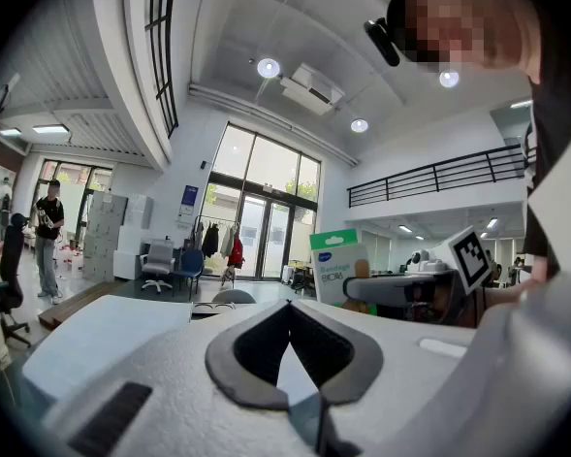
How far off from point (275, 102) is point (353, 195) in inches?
166.13

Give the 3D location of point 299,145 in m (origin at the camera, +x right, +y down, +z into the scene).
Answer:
(0.451, -2.819, 4.544)

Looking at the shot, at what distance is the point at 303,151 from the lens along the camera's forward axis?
484.6cm

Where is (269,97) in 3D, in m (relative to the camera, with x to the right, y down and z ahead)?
(-0.498, -4.109, 3.683)

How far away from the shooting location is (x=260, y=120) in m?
3.908

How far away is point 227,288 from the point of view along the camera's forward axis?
3.068 meters

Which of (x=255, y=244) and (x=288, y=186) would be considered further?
(x=288, y=186)

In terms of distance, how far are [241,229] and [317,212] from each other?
2.593 meters

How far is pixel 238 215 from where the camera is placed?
3783 millimetres

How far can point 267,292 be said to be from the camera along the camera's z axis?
10.951 feet

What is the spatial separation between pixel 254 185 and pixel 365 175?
392.8 centimetres

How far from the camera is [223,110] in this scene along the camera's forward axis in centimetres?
339.5

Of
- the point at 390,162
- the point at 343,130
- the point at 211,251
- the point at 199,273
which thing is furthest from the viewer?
the point at 343,130

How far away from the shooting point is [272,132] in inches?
161.60

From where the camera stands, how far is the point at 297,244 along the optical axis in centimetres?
466.2

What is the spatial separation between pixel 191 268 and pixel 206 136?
324.4 centimetres

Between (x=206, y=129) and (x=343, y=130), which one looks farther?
(x=343, y=130)
